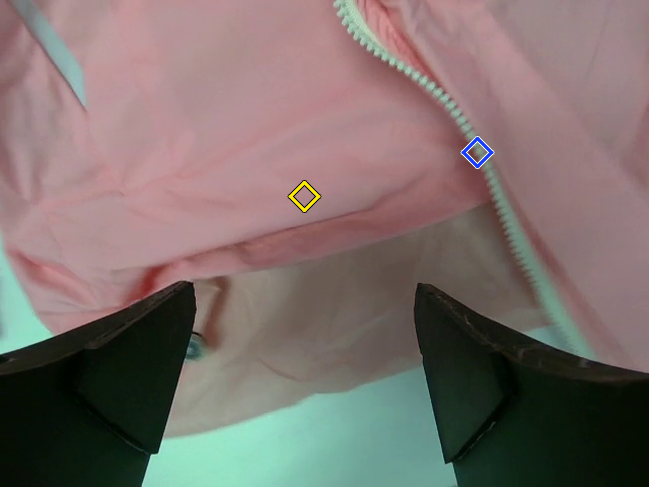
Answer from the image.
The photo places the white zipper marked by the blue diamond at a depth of 17.2 centimeters.
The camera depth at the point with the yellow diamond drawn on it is 19.1 centimeters.
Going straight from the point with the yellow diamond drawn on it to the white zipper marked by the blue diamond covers 8.0 centimeters.
